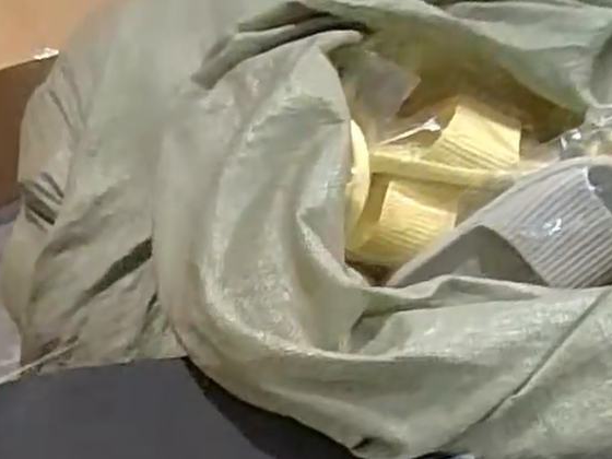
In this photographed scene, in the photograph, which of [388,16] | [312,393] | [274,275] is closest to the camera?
[312,393]

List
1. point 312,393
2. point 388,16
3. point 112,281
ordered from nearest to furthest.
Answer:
point 312,393, point 388,16, point 112,281

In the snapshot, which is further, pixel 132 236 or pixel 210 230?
pixel 132 236

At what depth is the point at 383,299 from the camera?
552 mm

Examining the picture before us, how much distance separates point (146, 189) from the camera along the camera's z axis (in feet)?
2.886

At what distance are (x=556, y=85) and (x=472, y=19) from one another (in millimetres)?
116

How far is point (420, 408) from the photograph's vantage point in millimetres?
531

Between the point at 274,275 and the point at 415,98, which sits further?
the point at 415,98

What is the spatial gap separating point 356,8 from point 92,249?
0.391m

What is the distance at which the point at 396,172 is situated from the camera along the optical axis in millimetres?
832

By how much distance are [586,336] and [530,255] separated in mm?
167

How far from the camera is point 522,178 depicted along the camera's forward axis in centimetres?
76.6

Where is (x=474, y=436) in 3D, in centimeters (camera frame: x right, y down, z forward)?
(12.0, 14.7, 56.0)

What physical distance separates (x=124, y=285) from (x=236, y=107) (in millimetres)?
269

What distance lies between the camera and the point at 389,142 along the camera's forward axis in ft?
2.717

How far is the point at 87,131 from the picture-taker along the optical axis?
93.2cm

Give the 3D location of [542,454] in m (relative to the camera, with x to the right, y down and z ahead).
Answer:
(0.168, 0.159, 0.559)

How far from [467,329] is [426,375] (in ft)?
0.154

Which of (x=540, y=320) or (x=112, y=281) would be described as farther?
(x=112, y=281)

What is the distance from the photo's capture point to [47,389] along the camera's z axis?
1.990ft

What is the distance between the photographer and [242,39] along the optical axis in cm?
79.7

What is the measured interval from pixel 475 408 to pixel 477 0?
0.482 metres

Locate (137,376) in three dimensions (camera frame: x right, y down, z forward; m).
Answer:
(-0.130, 0.113, 0.608)
